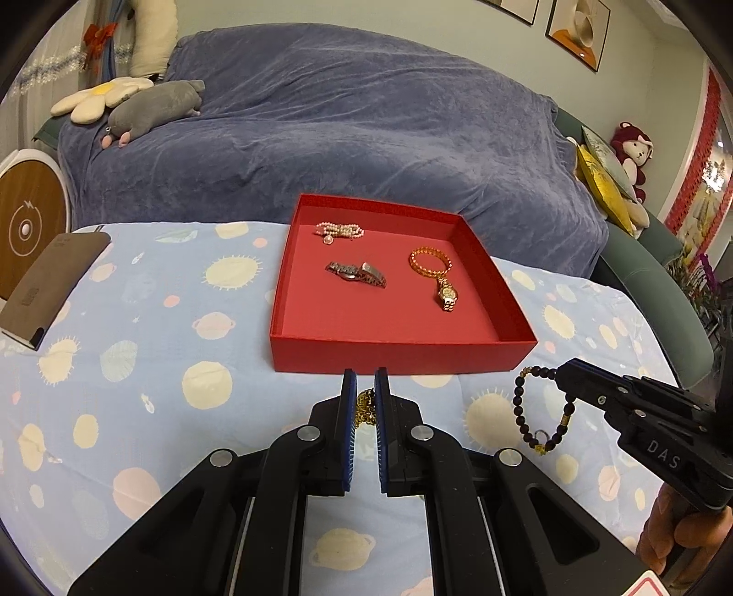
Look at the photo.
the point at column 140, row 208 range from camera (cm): 65.1
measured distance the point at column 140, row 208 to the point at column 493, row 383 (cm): 102.0
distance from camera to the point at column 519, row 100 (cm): 103.9
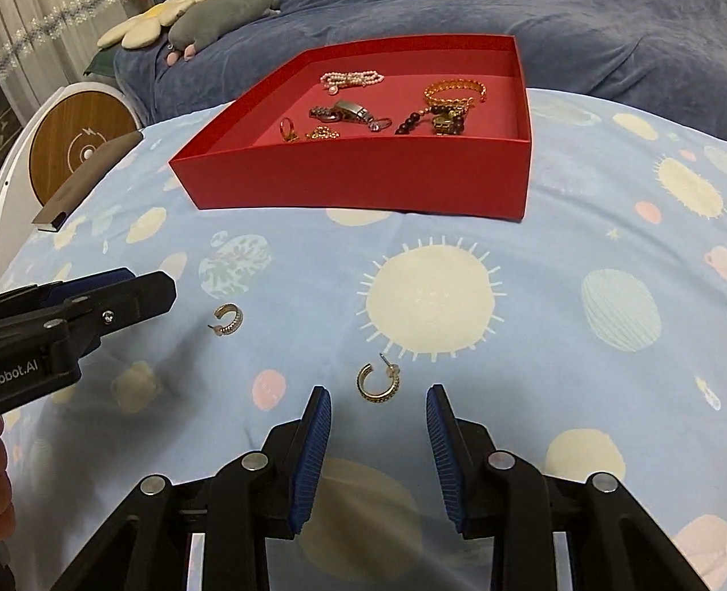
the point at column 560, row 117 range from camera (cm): 23.9
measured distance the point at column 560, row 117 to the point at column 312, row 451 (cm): 30.7
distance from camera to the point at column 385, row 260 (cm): 18.3
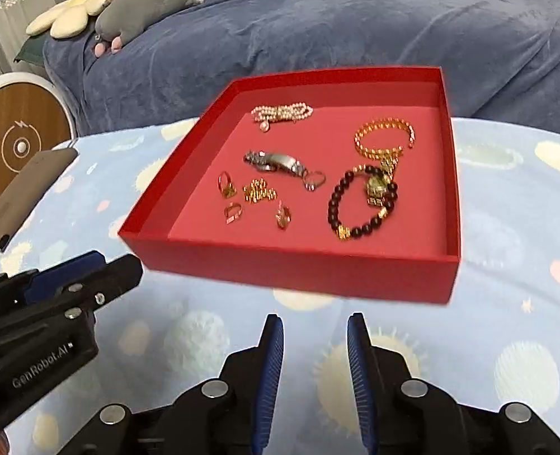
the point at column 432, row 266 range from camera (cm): 16.8
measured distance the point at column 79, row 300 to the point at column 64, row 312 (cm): 0.9
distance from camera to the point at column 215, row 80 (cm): 84.9
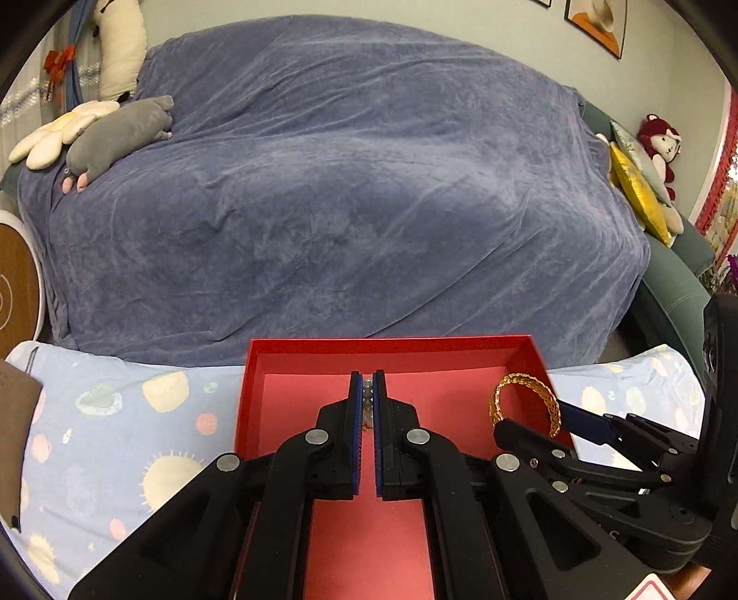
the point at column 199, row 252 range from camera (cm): 56.8
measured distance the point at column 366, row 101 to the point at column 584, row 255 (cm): 81.2
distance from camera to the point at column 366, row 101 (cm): 72.4
